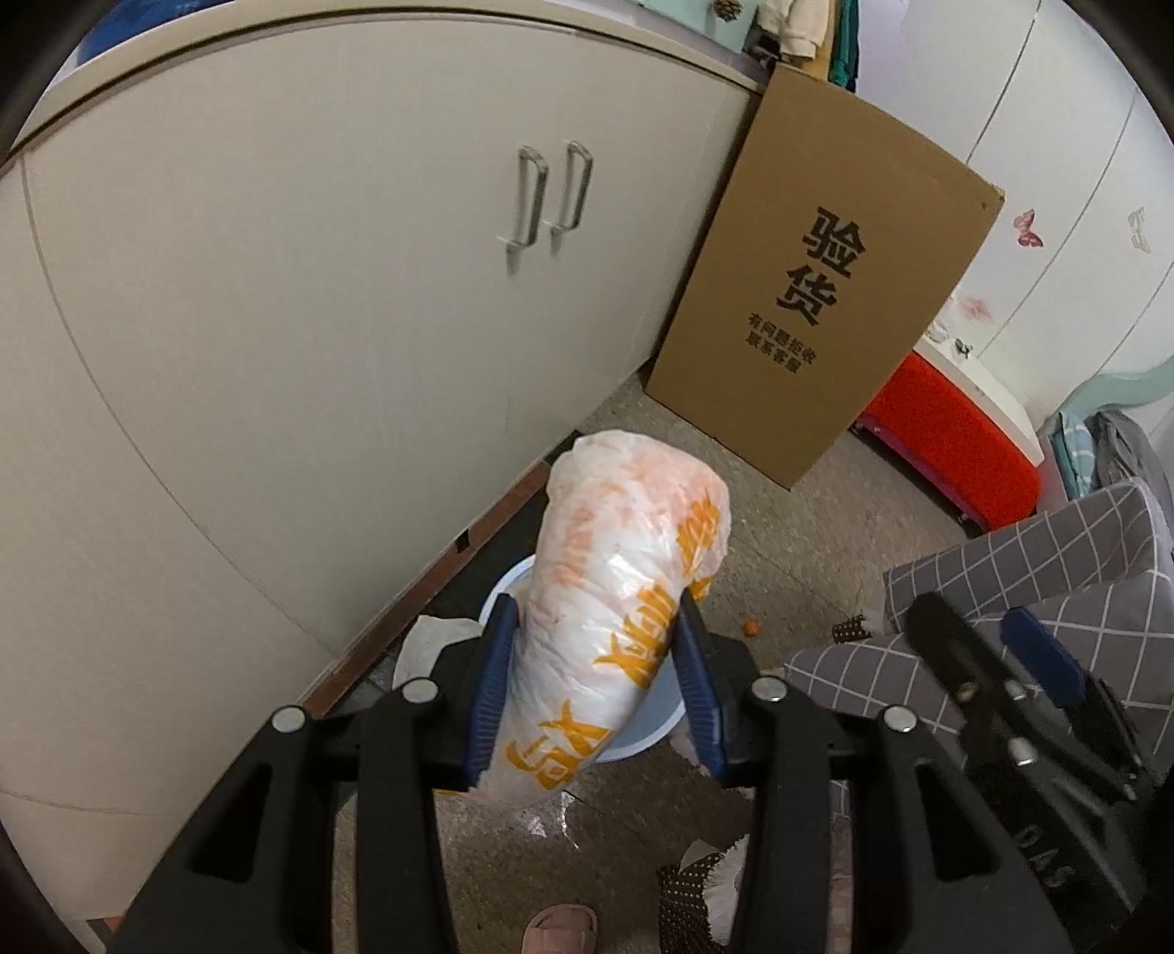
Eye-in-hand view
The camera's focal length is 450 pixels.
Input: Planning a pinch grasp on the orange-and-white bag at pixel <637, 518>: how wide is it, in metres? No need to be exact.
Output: Approximately 0.04 metres.
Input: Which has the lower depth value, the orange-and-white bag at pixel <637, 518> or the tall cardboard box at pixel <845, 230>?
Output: The orange-and-white bag is in front.
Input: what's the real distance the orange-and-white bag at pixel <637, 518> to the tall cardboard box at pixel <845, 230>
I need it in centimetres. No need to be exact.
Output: That's roughly 77 centimetres.
